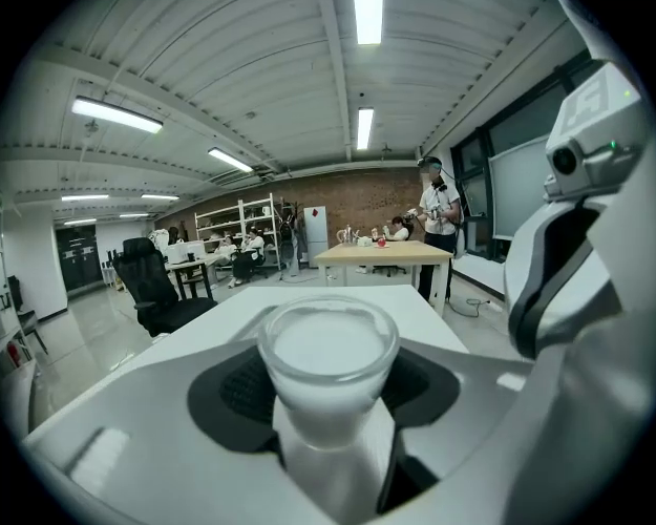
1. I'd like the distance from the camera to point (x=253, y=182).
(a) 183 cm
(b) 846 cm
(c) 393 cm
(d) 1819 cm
(c) 393 cm
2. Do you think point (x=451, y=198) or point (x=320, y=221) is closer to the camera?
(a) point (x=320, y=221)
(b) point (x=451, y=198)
(b) point (x=451, y=198)
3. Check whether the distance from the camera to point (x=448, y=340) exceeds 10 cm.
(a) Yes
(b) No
(a) Yes
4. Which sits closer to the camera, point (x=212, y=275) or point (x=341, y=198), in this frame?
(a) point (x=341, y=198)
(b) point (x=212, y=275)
(b) point (x=212, y=275)
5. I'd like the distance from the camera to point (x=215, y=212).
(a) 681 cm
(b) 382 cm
(b) 382 cm
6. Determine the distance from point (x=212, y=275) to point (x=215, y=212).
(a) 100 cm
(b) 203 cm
(b) 203 cm
